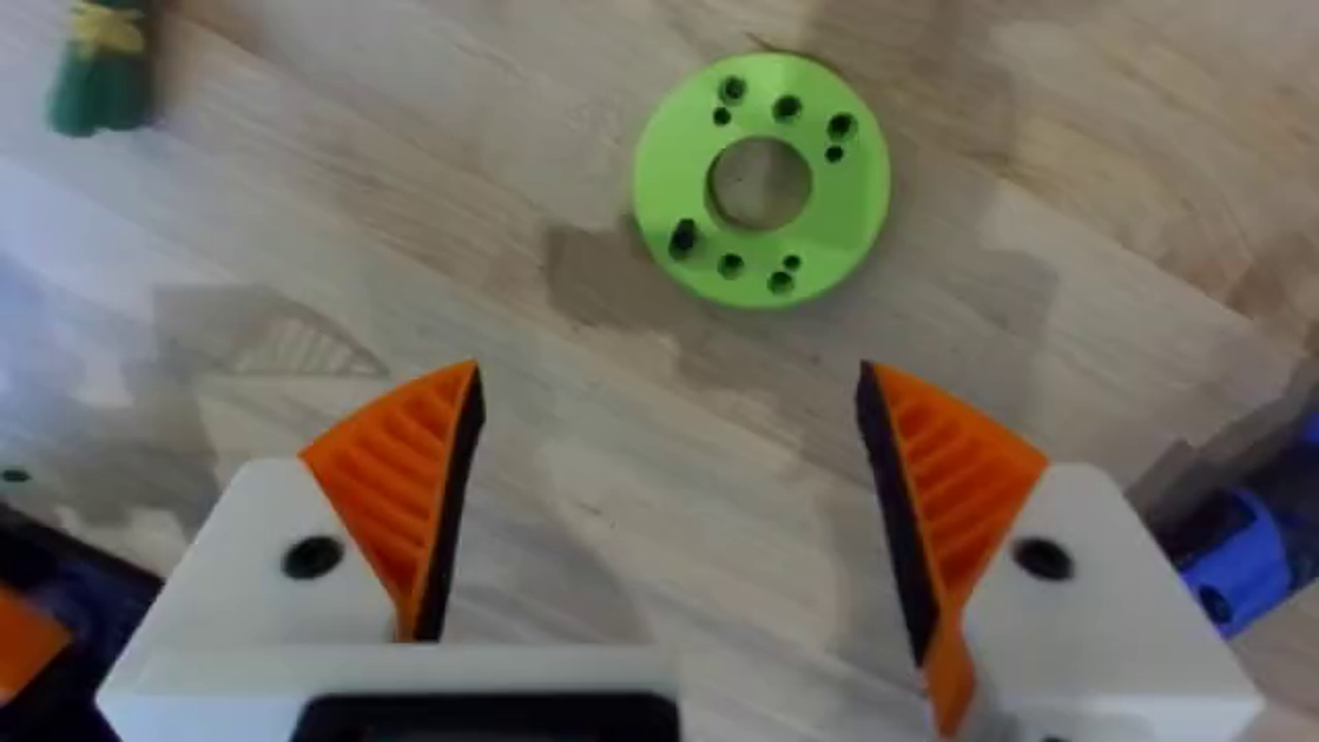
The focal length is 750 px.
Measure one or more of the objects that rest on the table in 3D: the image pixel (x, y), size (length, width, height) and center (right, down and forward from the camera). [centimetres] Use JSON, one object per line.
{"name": "green plastic ring", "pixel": [796, 99], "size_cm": [8.5, 8.4, 2.1], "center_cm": [3.6, -6.7, 26.7]}

